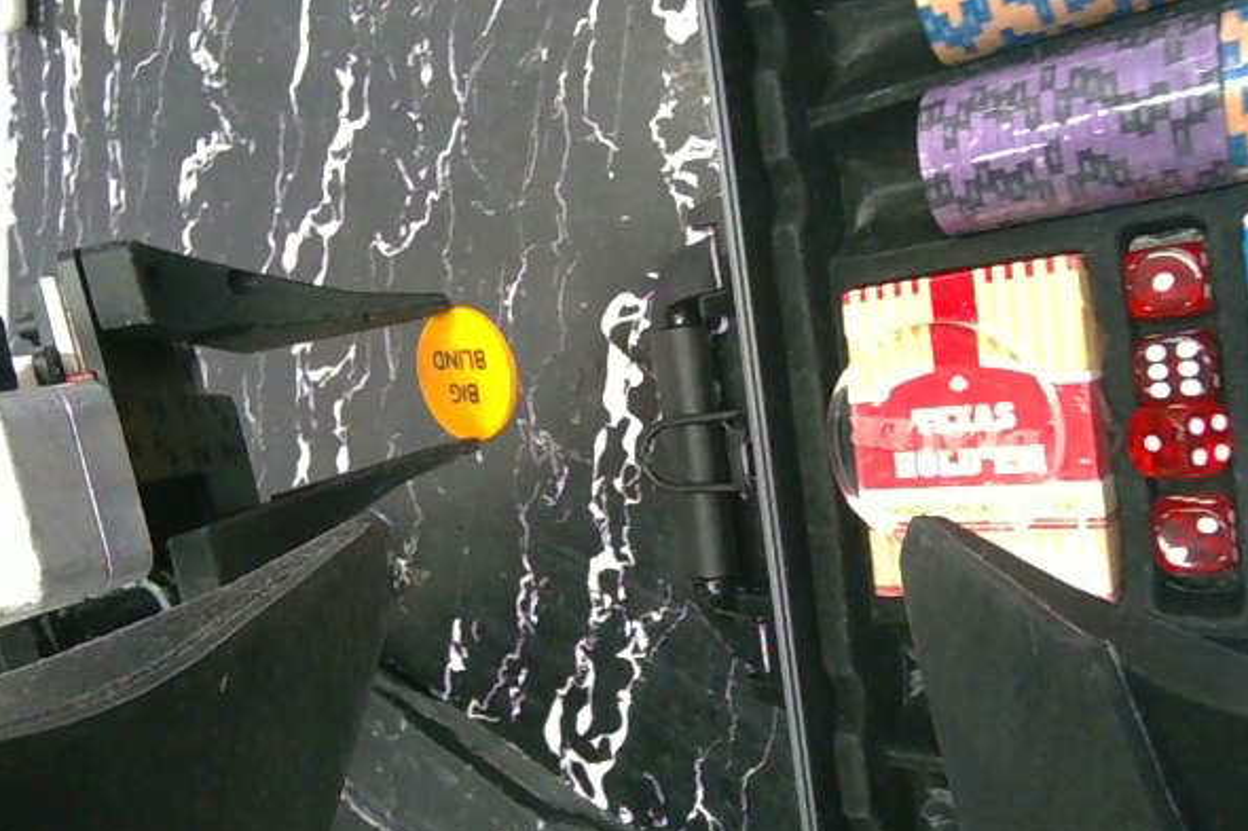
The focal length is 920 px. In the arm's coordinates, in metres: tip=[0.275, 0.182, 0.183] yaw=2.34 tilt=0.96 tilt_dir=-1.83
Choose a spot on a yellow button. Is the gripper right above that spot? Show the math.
Yellow button: at (468, 375)
Spot straight below the gripper: (903, 440)
Error right in the picture ≈ -0.152 m
Error up in the picture ≈ 0.014 m
Picture right, in the arm's axes = (cos(yaw), sin(yaw)) = (cos(2.34), sin(2.34)) = (-0.696, 0.718)
Picture up, in the arm's axes = (-sin(yaw), cos(yaw)) = (-0.718, -0.696)
Move = error right · picture right + error up · picture up = -0.152 · (-0.696, 0.718) + 0.014 · (-0.718, -0.696) = (0.096, -0.119) m
Goal = tip + move = (0.275, 0.182) + (0.096, -0.119) = (0.371, 0.063) m
Distance to move = √(0.096² + (-0.119)²) = 0.153 m
Lined up (within 0.02 m)? 0.153 ≥ 0.02, so no
